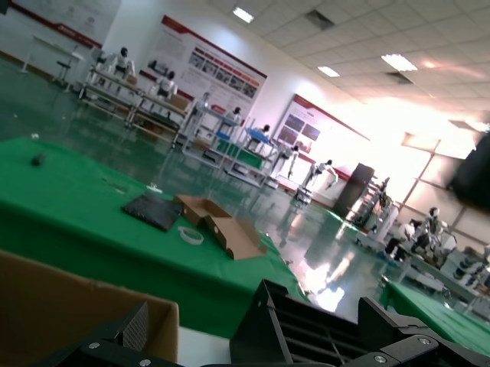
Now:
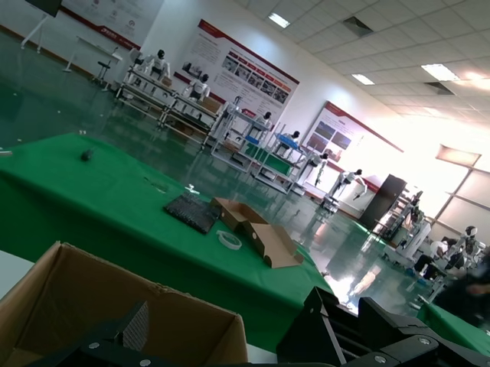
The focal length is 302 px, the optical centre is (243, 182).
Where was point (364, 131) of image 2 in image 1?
[332, 122]
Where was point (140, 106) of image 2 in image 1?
[106, 107]
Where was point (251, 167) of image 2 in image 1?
[223, 163]
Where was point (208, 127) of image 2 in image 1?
[178, 125]
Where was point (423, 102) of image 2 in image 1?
[385, 92]
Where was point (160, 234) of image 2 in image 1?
[117, 234]
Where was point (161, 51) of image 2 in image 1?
[124, 49]
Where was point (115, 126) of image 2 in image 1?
[79, 128]
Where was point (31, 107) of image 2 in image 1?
out of view
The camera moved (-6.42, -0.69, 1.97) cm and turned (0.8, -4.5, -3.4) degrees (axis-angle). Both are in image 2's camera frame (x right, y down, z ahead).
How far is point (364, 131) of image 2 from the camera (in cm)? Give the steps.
In image 1: (332, 122)
Lens distortion: small
With the camera's turn undone = (332, 122) rotated by (-0.8, 4.5, 3.4) degrees = (362, 131)
Parallax in x = 362 - 364 = -2 px, too small to triangulate
Estimated depth ~ 800.2 cm
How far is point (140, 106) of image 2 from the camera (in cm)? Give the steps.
In image 1: (106, 107)
Lens distortion: small
With the camera's turn undone = (106, 107) rotated by (-0.8, 4.5, 3.4) degrees = (138, 107)
Parallax in x = 138 - 140 = -2 px, too small to triangulate
Estimated depth ~ 682.9 cm
